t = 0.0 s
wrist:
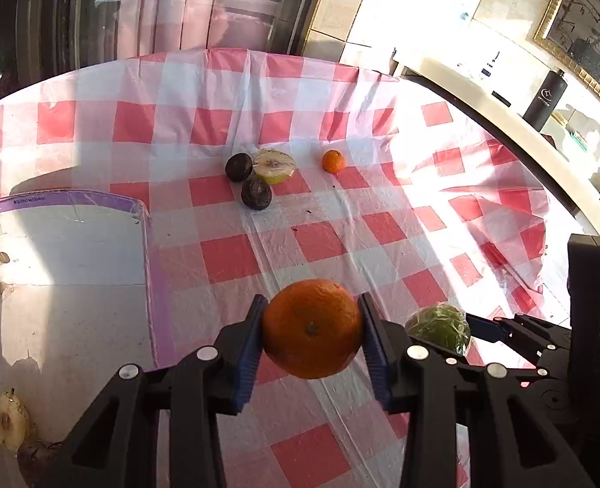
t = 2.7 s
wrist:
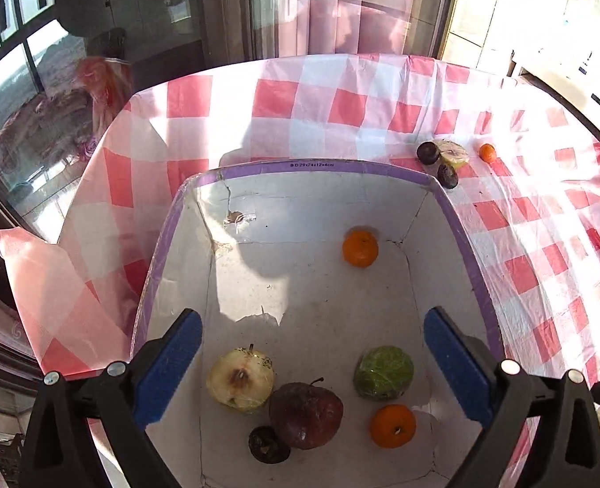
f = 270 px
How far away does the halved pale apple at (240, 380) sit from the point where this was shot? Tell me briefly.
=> Around 22.0cm.
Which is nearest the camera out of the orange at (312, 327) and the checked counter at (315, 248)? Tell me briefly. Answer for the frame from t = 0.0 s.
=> The orange, I think.
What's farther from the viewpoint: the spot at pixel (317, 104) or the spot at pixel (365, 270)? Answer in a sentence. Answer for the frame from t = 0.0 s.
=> The spot at pixel (317, 104) is deeper.
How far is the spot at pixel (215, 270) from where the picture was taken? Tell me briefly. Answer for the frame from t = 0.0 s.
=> About 27.9cm from the camera.
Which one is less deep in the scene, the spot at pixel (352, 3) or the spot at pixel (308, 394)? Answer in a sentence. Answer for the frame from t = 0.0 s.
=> The closer one is the spot at pixel (308, 394).
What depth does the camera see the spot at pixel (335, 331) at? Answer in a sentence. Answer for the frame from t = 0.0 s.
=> Its depth is about 9.5cm.
